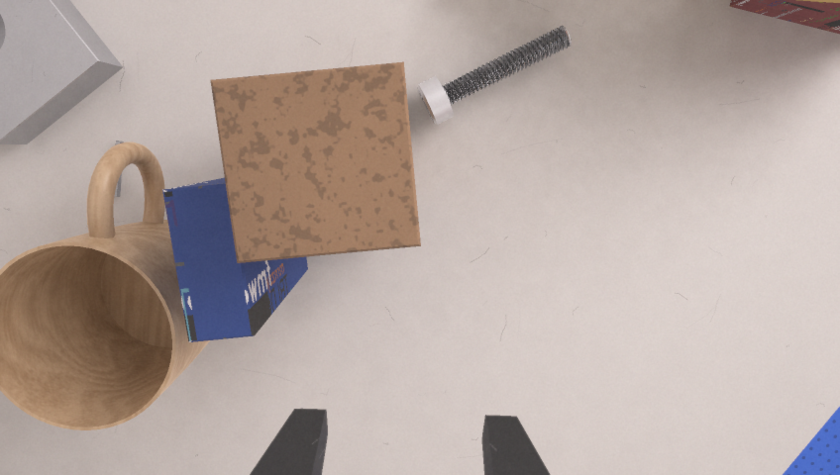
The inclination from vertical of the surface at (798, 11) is 0 deg.
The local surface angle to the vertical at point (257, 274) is 0 deg.
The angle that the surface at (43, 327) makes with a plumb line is 1 deg.
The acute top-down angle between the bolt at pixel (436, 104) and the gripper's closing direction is 28 deg.
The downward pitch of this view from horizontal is 81 deg.
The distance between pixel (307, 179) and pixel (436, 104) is 14 centimetres.
